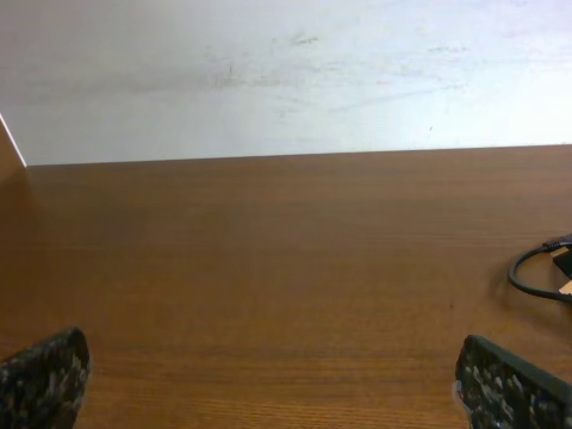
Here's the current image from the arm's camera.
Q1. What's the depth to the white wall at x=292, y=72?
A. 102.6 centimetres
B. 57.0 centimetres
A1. B.

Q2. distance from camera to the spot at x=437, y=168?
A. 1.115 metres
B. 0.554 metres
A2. B.

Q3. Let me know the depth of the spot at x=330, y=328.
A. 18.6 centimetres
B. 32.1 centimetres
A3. B.

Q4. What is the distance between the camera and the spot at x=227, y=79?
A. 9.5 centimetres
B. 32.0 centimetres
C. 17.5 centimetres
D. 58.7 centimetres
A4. D.

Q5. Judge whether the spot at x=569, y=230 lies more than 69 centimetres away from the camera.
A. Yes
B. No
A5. B.

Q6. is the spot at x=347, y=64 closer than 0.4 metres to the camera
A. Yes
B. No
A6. B.

